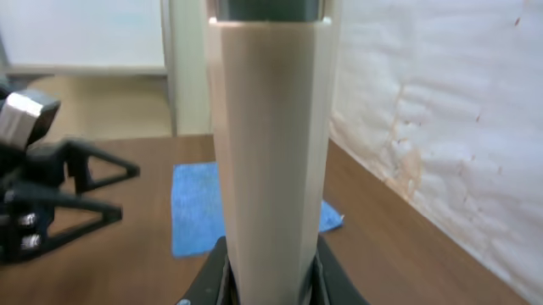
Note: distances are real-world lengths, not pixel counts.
How far is point (245, 202) away from point (293, 231)?
14 millimetres.
If I'm looking through this camera, how far away is point (293, 231)?
64 millimetres.
How far back from the lens is point (373, 36)?
692 millimetres.
Need depth of point (423, 270) from the camera.
440 millimetres.
Is it point (197, 251) or point (327, 265) that's farther from the camera?
Point (197, 251).
